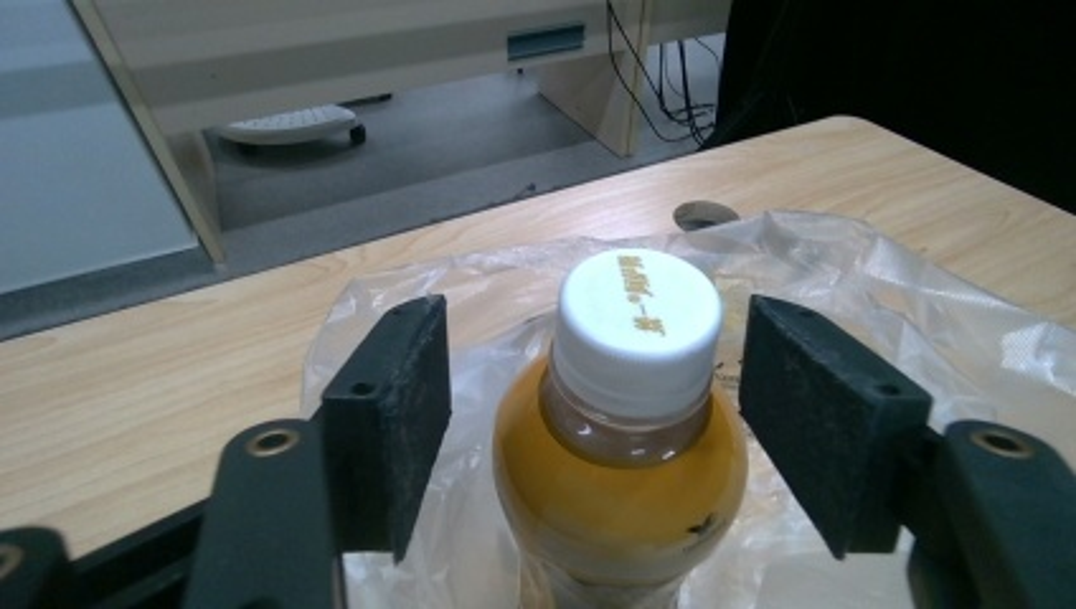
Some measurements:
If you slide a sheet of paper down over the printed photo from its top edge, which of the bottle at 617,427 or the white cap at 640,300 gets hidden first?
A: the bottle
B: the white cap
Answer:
B
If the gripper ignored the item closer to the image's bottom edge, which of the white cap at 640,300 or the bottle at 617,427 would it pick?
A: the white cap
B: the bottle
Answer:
A
